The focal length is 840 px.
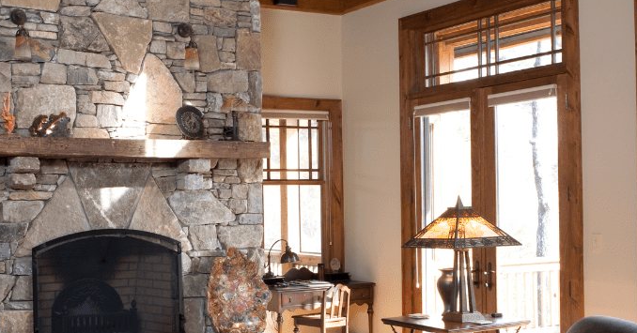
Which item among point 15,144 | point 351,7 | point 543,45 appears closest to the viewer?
point 15,144

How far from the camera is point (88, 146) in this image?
5.25 meters

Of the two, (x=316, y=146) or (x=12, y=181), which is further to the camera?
(x=316, y=146)

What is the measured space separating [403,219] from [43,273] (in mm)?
3025

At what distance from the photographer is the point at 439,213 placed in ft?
22.4

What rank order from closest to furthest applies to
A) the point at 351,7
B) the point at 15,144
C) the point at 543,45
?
1. the point at 15,144
2. the point at 543,45
3. the point at 351,7

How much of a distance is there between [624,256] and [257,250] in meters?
2.43

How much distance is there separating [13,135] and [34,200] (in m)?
0.48

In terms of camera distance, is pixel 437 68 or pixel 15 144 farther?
pixel 437 68

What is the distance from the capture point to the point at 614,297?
5.35 meters

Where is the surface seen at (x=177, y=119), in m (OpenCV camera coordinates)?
(-0.99, -0.33, 5.82)

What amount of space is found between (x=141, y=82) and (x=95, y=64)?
0.34 m

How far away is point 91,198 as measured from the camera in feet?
18.2

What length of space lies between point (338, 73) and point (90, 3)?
276 cm

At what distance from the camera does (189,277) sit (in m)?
5.84

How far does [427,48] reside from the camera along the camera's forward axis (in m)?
6.93

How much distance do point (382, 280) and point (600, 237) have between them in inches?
88.5

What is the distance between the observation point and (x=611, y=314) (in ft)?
17.6

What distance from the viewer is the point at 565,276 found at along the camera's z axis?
5.70 m

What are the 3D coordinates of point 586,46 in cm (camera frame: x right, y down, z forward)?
(173, -78, 561)

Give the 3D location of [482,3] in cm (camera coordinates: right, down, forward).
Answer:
(121, -121, 637)

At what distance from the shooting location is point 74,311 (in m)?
5.44

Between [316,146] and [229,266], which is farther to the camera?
[316,146]
